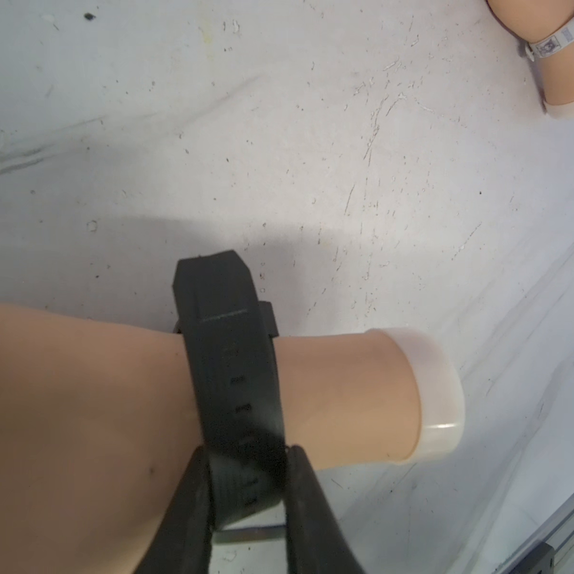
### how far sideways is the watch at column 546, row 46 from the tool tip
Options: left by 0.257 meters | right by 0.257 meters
right by 0.257 meters

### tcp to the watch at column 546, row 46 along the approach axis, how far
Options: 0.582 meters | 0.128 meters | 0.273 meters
0.273 meters

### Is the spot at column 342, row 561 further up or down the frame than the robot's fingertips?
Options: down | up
down

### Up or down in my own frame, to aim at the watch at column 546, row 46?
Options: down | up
up

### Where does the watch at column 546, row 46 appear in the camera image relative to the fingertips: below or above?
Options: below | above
above

